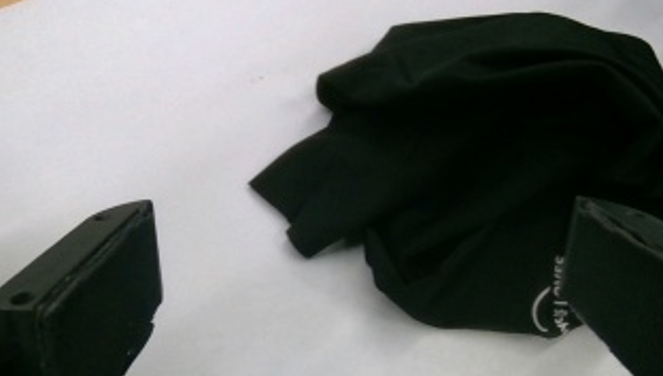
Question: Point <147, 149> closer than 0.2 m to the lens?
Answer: No.

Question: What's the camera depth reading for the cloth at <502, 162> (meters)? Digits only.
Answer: 0.185

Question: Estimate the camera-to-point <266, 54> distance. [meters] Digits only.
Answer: 0.310

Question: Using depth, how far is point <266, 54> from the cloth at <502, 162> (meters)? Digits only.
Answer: 0.185

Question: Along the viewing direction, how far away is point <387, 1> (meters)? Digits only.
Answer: 0.356

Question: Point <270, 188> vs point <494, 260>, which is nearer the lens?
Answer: point <494, 260>

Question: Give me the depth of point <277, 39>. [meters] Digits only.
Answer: 0.320

